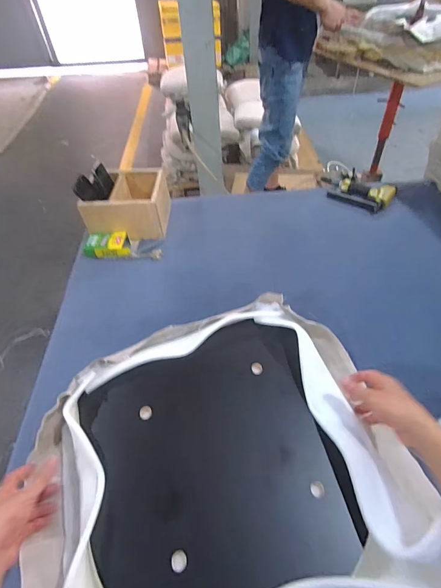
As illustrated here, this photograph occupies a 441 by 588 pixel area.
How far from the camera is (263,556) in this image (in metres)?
0.493

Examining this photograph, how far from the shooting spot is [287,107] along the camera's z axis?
1334 mm

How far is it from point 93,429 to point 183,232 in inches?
23.41

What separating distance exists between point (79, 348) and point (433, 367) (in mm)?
769

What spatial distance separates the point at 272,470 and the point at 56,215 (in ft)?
7.912

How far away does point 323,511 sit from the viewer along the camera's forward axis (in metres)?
0.510

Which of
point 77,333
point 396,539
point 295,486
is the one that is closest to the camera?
point 396,539

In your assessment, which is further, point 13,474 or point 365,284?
point 365,284

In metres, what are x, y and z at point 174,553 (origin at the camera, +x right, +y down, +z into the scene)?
(-0.063, 0.359, 0.495)

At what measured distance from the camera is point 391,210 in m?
1.031

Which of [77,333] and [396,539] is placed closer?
[396,539]

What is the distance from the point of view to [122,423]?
0.616 meters

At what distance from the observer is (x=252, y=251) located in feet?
3.139

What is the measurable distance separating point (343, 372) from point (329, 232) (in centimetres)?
46.7

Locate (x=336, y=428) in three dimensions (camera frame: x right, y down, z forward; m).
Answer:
(0.194, 0.221, 0.565)

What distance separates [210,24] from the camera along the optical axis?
116.0cm

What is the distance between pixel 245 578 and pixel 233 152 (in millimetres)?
2475

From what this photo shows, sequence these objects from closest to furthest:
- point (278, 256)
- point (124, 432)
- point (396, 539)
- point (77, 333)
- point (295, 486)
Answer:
point (396, 539) → point (295, 486) → point (124, 432) → point (77, 333) → point (278, 256)

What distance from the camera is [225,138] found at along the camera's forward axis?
243.6 centimetres

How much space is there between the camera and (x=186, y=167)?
2311 mm

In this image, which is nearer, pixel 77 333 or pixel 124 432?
pixel 124 432

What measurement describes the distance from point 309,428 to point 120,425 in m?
0.327

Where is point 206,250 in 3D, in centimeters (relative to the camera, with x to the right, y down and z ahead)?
(-3.9, -12.5, 95.9)
